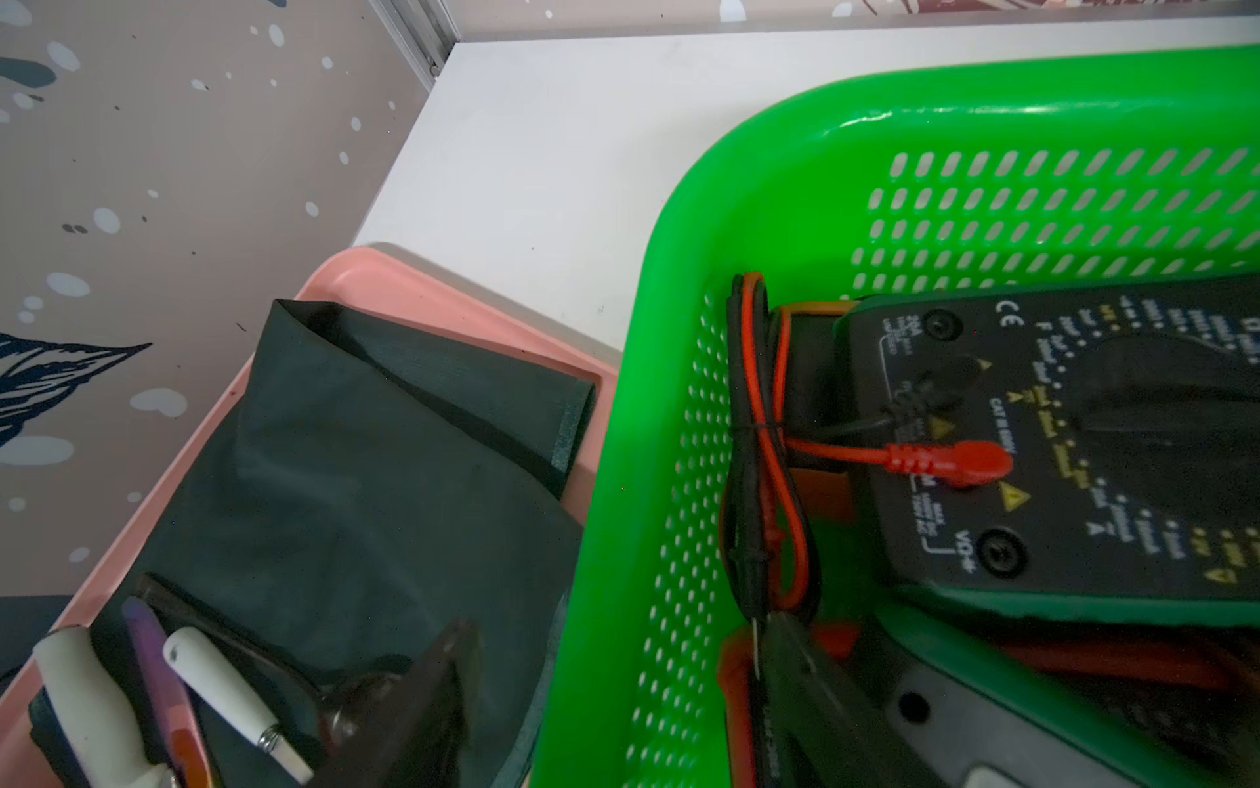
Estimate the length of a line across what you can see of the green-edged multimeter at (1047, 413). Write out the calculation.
Actual size ≈ 7.7 cm
Endpoints: (1047, 287), (1047, 617)
Apparent size = 617 - 287 = 330 px
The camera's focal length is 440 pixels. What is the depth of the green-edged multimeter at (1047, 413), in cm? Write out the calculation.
Distance from the camera = focal length × actual size / apparent size = 440 × 7.7 / 330 = 10.3 cm
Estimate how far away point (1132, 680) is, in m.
0.107
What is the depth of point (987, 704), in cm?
8.2
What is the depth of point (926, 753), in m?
0.085
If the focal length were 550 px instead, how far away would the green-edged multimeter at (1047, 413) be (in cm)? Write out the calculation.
Distance from the camera = focal length × actual size / apparent size = 550 × 7.7 / 330 = 12.8 cm
